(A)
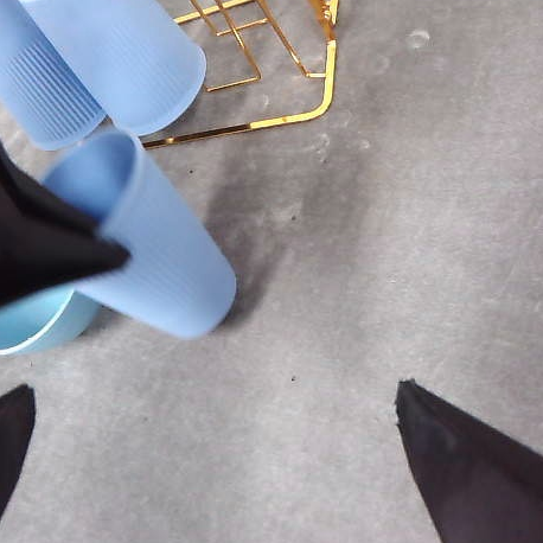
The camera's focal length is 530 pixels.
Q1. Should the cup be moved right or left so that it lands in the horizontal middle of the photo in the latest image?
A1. right

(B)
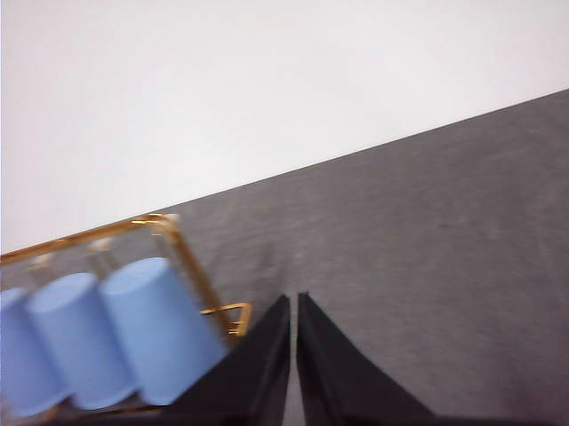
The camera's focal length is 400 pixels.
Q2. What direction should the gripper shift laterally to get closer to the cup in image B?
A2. left

